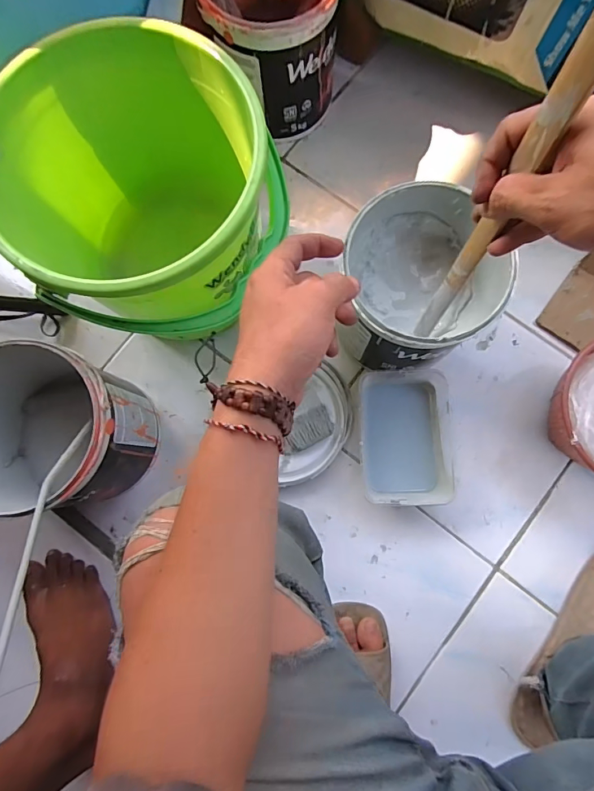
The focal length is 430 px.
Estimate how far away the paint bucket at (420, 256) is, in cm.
51.4
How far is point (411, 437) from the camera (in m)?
0.54
